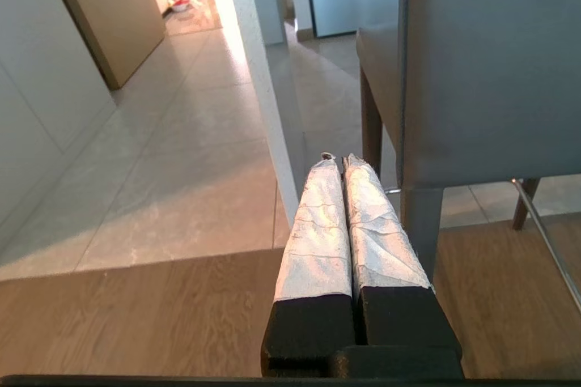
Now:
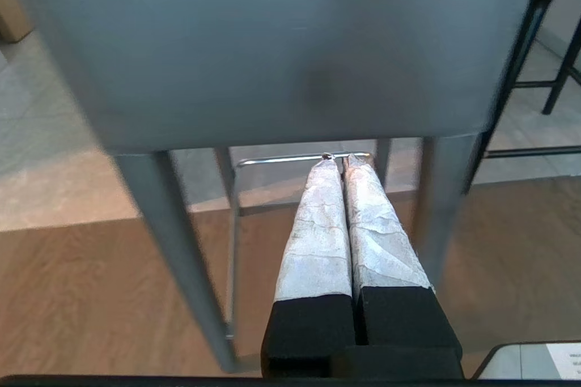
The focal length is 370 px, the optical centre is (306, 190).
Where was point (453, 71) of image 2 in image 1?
out of view
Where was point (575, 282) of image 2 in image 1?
out of view
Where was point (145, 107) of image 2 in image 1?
[477, 145]
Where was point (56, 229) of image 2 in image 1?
[198, 261]
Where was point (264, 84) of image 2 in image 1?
out of view
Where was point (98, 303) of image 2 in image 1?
[257, 334]
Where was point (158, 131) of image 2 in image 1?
[476, 167]
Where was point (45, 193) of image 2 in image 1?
[179, 226]
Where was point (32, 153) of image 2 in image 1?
[158, 188]
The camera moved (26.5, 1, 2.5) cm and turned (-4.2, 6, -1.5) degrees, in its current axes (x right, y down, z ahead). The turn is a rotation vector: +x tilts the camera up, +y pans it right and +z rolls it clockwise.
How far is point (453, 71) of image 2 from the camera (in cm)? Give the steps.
Same point in image 1: out of view, so can't triangulate
Depth by eye ≈ 31.2 cm
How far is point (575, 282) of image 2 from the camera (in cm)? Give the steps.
Same point in image 1: out of view, so can't triangulate
Depth by eye ≈ 82.8 cm
